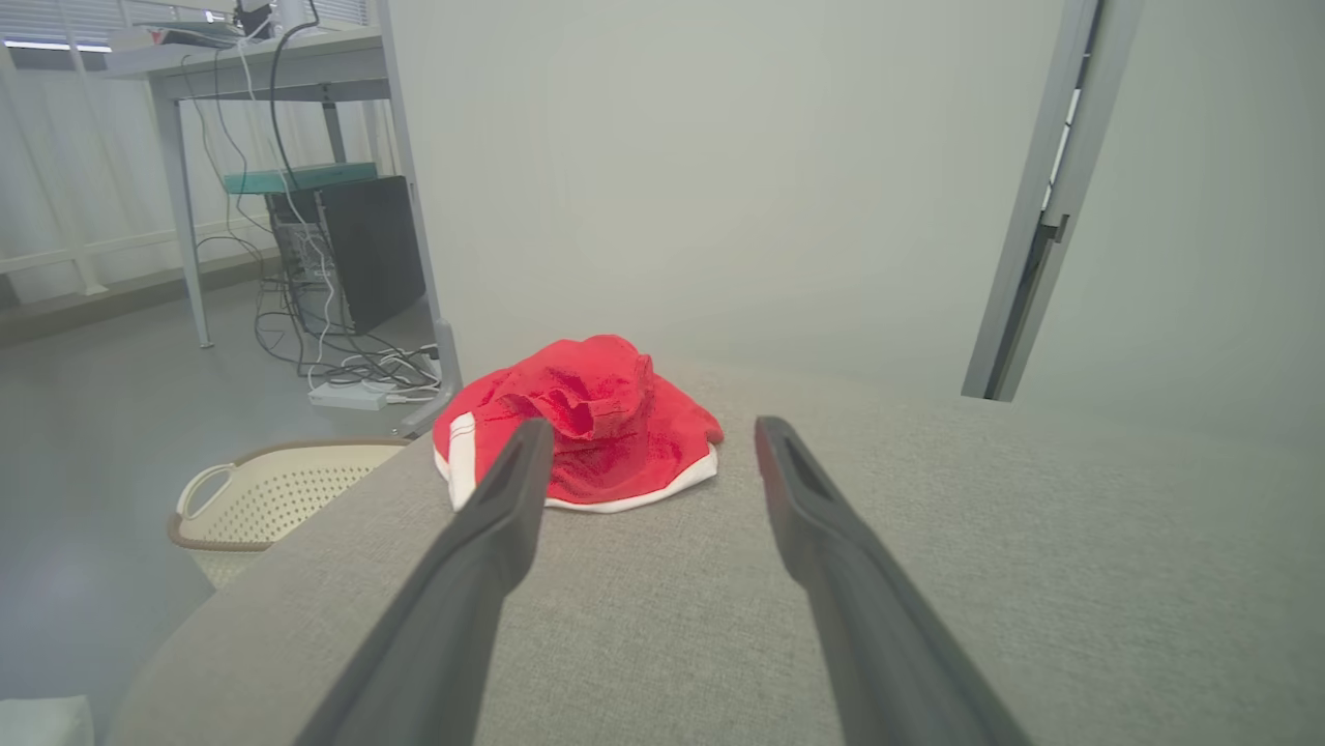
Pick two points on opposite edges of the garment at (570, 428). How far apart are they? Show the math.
Physical size ≈ 19.7 cm
Edge pixels: (434, 445), (707, 411)
Size in the image = √((707 − 434)² + (445 − 411)²) = 275 px
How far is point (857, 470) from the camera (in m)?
0.33
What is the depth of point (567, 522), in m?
0.29
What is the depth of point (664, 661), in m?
0.22
